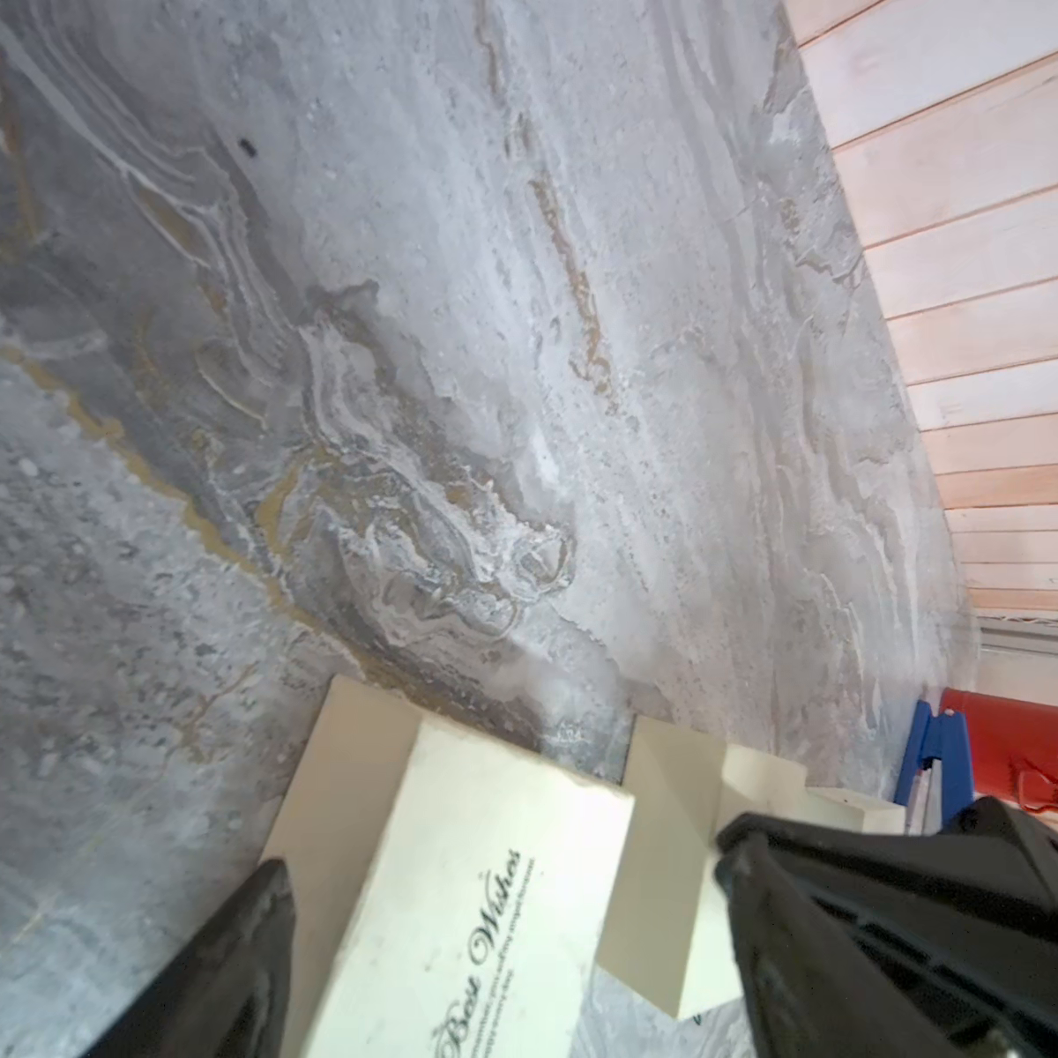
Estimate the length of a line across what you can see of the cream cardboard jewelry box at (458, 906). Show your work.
True size ≈ 7.5 cm
Endpoints: (264, 854), (596, 944)
Size in pixels = √((596 − 264)² + (944 − 854)²) = 344 px
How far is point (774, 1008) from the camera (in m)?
0.081
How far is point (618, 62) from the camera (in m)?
0.197
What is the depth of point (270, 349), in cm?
12.2
